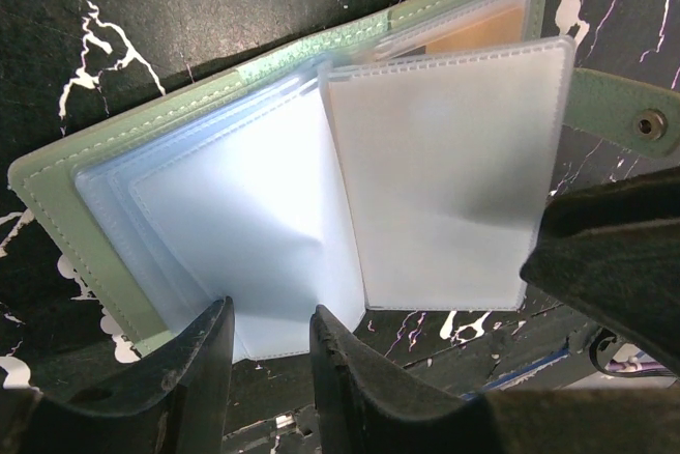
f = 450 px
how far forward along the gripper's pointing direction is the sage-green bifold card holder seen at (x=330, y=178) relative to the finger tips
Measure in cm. Approx. 1.9 cm.
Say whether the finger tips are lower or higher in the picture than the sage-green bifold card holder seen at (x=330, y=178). The finger tips are lower in the picture.
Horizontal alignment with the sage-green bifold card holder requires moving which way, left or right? Hmm, right.
